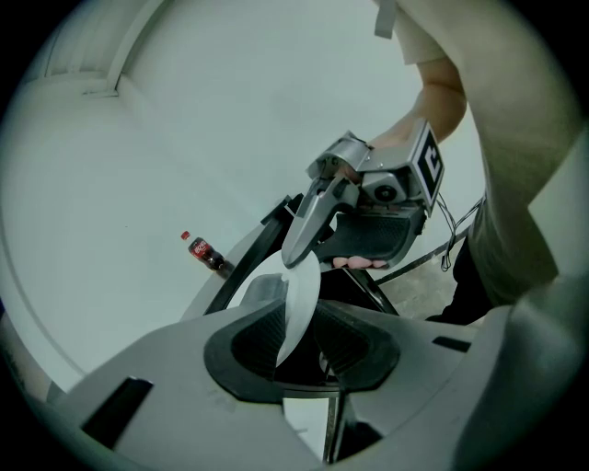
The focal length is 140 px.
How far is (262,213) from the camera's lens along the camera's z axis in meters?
0.754

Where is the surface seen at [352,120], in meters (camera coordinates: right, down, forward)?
(0.234, -0.480, 0.462)

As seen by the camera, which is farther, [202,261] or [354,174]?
[202,261]

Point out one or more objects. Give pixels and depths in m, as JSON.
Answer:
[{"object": "plate", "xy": [303, 290], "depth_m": 0.107}]

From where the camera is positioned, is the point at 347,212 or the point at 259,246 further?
the point at 259,246

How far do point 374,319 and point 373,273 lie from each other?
1.083m

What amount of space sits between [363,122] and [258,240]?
632 mm

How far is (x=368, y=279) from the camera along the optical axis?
446 mm

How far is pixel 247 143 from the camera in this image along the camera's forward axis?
56.3 centimetres

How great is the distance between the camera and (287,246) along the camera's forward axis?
13.6 centimetres

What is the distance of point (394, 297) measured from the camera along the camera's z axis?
33.76 inches

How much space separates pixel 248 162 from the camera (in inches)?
24.12

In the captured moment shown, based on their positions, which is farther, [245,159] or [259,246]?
[245,159]

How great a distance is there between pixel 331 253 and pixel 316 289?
44 mm

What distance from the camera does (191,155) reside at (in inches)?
23.58

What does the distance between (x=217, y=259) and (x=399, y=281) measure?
3.925 feet

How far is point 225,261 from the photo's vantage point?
40.1 centimetres

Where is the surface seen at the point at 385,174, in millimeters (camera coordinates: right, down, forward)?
(65, -44, 88)
